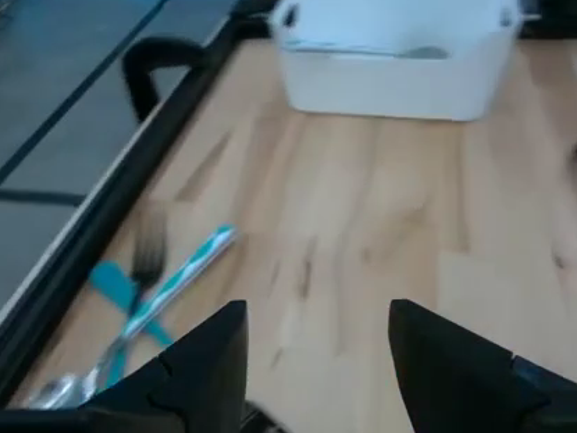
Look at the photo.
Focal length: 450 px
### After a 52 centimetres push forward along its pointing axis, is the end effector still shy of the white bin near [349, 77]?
No

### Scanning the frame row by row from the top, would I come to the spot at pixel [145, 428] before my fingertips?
No

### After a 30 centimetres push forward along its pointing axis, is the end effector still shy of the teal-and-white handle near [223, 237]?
No

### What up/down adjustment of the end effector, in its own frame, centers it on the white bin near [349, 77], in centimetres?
up: 5.7

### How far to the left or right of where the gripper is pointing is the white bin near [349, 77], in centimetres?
right: 5.0

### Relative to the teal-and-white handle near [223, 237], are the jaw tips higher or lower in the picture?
Lower

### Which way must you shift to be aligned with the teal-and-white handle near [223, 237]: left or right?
left

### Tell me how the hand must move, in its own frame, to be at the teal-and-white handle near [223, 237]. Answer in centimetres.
left: 4.8, down: 4.5 and forward: 19.0

